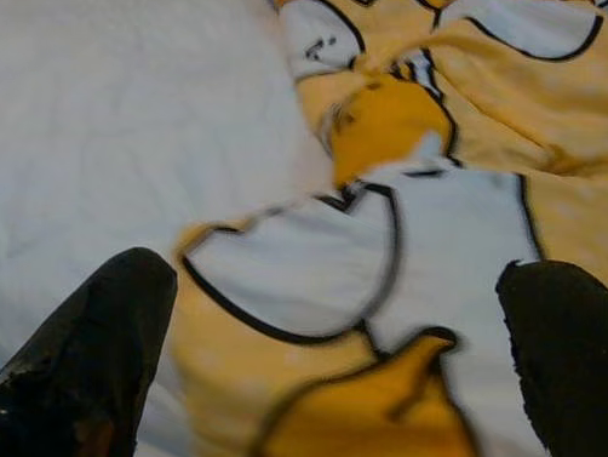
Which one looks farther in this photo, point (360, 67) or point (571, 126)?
point (360, 67)

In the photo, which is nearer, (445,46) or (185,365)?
(185,365)

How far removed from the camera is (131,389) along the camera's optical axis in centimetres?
7.5

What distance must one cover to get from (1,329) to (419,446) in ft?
0.839

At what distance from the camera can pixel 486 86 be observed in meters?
0.327

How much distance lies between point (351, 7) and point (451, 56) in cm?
13.5

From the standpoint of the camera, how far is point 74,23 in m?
0.557

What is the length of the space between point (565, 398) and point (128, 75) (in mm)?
467

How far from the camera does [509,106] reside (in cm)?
31.7

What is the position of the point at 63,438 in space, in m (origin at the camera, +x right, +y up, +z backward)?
(-0.029, -0.026, -0.059)

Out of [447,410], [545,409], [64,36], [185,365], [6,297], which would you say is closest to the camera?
[545,409]

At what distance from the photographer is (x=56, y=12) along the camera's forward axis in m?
0.584

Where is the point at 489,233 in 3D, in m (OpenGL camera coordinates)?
(0.086, -0.002, -0.228)

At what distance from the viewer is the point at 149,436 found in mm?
257

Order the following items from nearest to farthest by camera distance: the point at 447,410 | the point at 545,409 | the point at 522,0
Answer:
the point at 545,409 < the point at 447,410 < the point at 522,0

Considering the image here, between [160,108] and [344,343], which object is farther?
[160,108]

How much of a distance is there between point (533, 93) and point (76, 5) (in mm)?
540

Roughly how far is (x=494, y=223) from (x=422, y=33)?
0.219m

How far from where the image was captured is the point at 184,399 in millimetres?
226

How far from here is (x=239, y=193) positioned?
333 millimetres

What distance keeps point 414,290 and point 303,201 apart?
0.081 metres

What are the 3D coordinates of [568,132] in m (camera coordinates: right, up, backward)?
(0.166, 0.060, -0.308)

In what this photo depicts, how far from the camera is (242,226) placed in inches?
10.39
